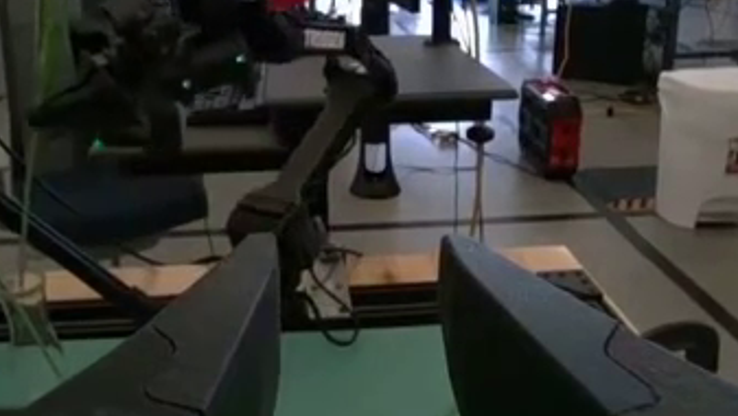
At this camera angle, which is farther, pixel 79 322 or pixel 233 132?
pixel 233 132

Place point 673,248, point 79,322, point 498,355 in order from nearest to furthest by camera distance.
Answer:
point 498,355
point 79,322
point 673,248

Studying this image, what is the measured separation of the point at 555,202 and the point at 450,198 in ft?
1.470

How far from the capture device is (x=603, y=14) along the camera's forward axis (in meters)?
4.622

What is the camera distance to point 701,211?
295.5 cm

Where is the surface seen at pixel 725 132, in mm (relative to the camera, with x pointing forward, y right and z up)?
(2776, 1326, 291)

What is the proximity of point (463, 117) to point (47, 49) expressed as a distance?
0.836 metres

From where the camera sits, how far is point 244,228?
0.776 m

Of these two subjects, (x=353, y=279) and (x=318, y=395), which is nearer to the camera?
(x=318, y=395)

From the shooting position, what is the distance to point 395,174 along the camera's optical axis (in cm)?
347.3

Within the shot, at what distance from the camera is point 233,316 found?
0.255ft

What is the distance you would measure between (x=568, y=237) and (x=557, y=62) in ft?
7.332

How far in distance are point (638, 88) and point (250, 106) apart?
3.931 m

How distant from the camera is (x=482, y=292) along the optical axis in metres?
0.089

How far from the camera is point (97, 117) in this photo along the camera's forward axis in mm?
574

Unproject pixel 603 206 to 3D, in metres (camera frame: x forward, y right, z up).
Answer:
(3.141, 0.985, 0.014)

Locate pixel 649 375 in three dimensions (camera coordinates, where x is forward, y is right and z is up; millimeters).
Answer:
(68, 25, -15)

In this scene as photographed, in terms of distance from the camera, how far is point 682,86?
2.795 metres

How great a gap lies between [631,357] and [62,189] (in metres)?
2.048

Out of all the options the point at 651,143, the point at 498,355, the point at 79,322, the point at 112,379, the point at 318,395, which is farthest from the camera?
the point at 651,143

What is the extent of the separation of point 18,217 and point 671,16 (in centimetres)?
466.4

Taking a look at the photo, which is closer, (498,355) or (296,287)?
(498,355)

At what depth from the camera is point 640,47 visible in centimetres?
468.2
